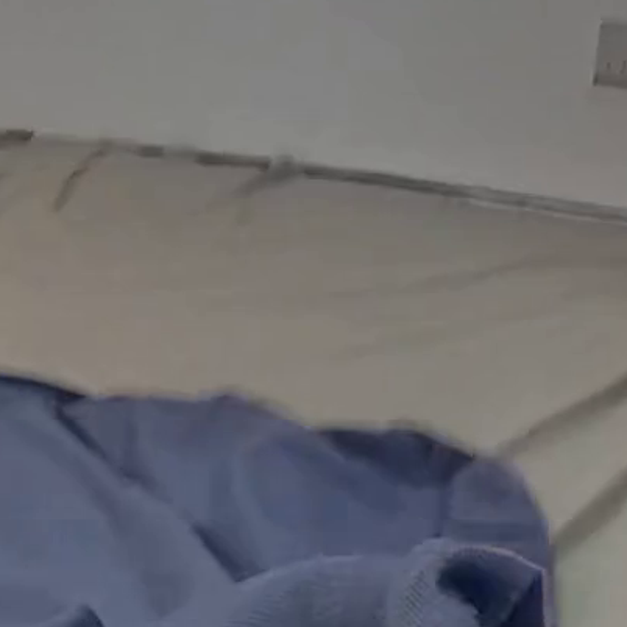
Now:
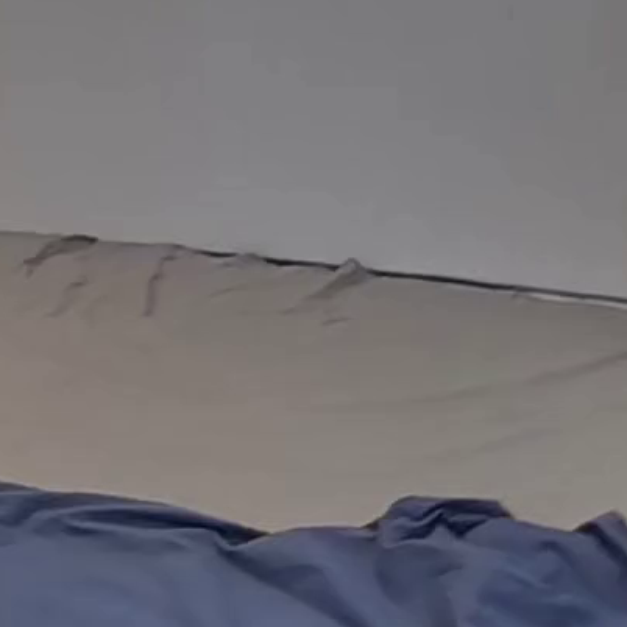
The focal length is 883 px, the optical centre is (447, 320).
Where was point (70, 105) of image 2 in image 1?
[12, 0]
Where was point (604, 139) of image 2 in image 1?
[550, 40]
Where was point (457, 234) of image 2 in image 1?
[395, 134]
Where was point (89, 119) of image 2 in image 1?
[30, 14]
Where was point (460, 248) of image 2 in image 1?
[398, 148]
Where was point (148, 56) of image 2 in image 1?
out of view
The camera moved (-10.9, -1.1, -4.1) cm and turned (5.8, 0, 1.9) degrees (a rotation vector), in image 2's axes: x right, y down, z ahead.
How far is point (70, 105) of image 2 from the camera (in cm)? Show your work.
Same point in image 1: (12, 0)
Lens distortion: too large to triangulate
Depth ~ 146.0 cm
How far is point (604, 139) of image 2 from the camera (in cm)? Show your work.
Same point in image 1: (550, 40)
Lens distortion: too large to triangulate
Depth ~ 141.7 cm
